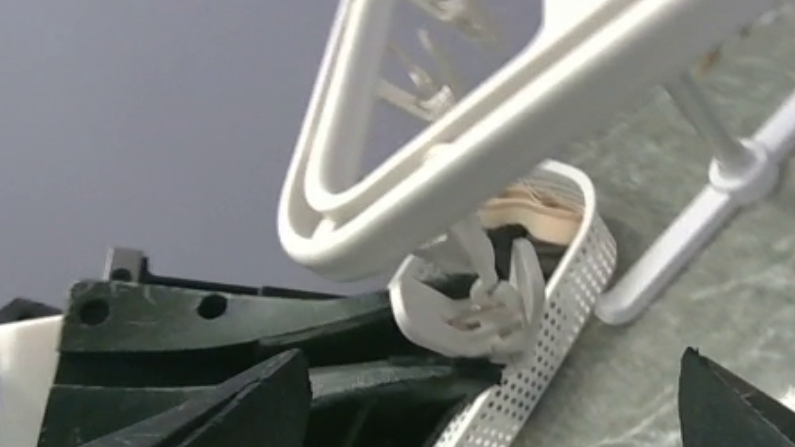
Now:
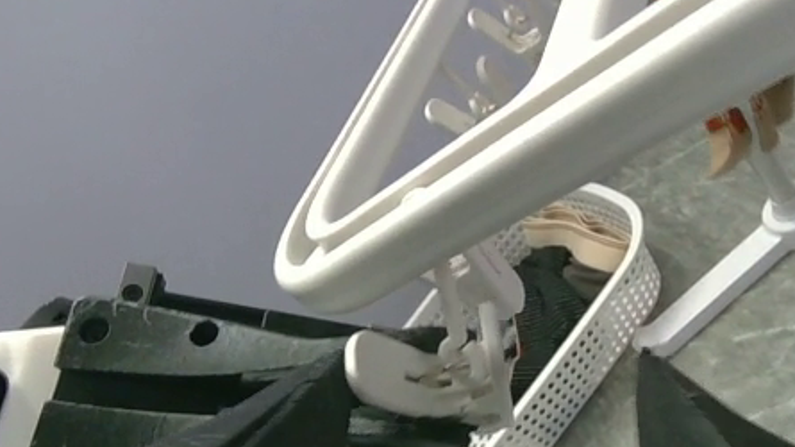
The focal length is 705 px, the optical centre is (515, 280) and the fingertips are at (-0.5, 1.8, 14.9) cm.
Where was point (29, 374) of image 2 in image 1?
[19, 364]
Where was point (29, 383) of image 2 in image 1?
[21, 372]
